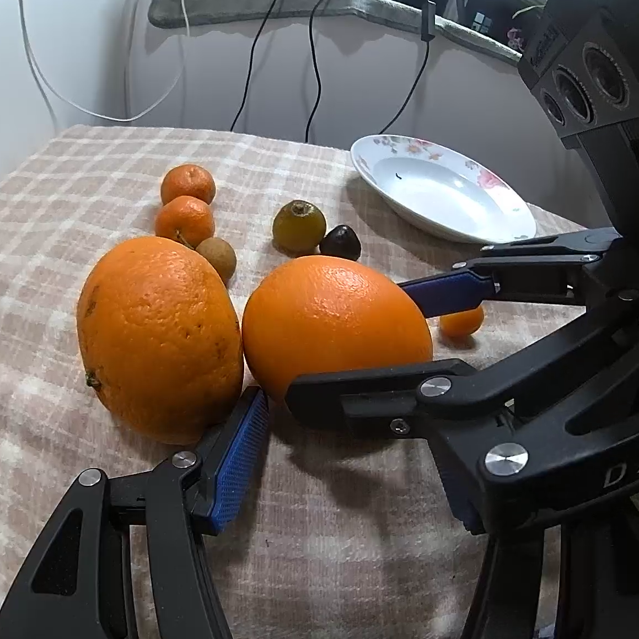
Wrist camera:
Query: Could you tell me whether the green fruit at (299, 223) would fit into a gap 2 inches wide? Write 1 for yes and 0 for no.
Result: 1
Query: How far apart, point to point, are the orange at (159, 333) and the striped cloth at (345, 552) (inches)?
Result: Around 4.0 inches.
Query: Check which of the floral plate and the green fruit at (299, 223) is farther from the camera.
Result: I think the floral plate.
